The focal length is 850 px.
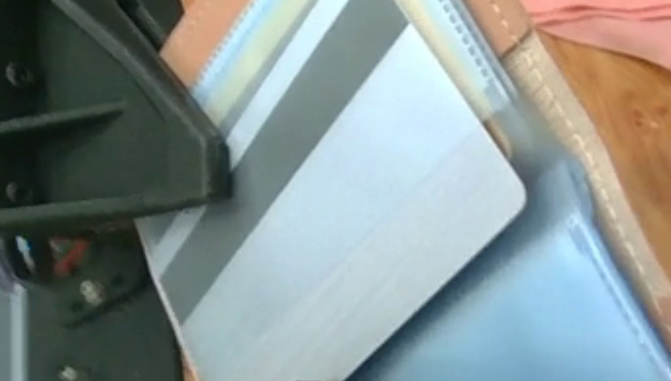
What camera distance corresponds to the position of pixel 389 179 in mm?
137

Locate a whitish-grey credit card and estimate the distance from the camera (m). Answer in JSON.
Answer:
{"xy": [354, 199], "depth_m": 0.142}

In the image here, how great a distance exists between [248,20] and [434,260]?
65 millimetres

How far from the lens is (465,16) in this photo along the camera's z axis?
130 millimetres

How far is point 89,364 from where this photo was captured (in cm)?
50.4

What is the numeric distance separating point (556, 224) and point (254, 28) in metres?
0.075

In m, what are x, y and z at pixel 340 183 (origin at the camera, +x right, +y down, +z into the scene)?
(0.001, -0.001, 0.145)

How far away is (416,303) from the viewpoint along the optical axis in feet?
0.428

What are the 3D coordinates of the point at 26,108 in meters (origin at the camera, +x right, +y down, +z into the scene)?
(-0.077, -0.020, 0.216)

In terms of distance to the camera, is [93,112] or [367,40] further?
[93,112]

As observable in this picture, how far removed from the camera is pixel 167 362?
1.547ft

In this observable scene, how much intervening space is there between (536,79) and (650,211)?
10.25 inches

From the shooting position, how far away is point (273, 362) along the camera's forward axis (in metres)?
0.154

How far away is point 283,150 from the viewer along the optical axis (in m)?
0.156

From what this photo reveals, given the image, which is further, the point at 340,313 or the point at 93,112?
the point at 93,112

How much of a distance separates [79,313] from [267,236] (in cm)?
40.1

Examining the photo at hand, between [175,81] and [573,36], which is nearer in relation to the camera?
[175,81]

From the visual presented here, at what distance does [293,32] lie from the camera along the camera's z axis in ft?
0.510
